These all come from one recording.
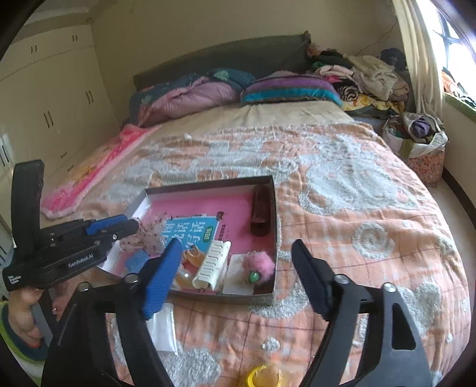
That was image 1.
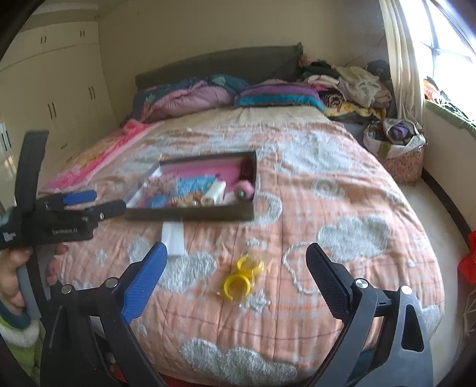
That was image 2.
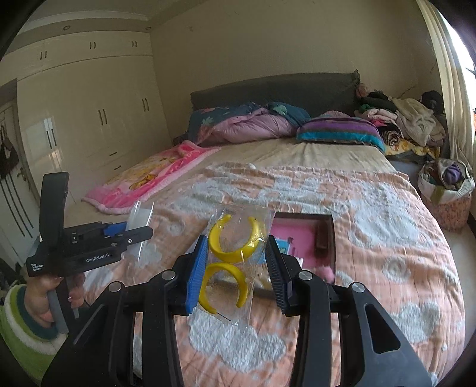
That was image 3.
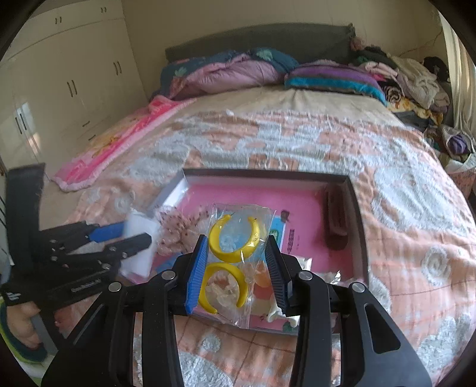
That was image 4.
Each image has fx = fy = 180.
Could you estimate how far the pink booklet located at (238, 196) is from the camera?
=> About 30.2 cm
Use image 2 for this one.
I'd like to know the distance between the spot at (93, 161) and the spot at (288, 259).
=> About 105.9 cm
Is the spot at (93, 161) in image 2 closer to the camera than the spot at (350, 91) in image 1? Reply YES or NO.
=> YES
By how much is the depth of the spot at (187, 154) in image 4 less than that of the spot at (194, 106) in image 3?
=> 184.6 cm
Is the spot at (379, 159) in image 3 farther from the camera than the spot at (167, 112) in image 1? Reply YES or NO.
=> NO
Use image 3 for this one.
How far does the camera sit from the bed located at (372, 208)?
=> About 43.4 cm
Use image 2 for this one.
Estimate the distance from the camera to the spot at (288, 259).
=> About 24.9 cm
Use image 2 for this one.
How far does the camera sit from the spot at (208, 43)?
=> About 167.7 cm
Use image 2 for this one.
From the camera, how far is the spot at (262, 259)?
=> About 25.3 cm
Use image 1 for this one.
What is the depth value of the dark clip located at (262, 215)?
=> About 30.4 cm
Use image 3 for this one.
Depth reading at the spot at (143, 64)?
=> About 209.1 cm
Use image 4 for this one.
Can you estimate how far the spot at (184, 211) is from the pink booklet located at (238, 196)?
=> About 9.5 cm
